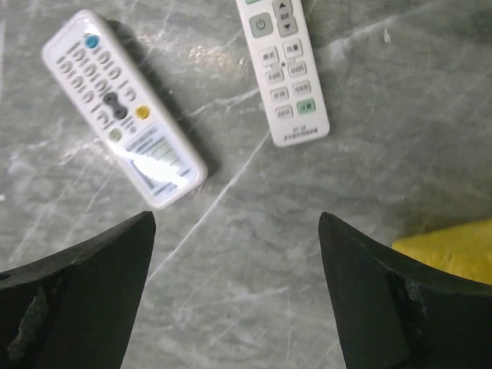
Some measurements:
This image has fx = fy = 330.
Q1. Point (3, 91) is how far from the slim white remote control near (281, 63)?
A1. 21 cm

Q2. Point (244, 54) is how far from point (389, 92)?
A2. 10 cm

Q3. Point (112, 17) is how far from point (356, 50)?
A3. 16 cm

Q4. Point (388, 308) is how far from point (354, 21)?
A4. 18 cm

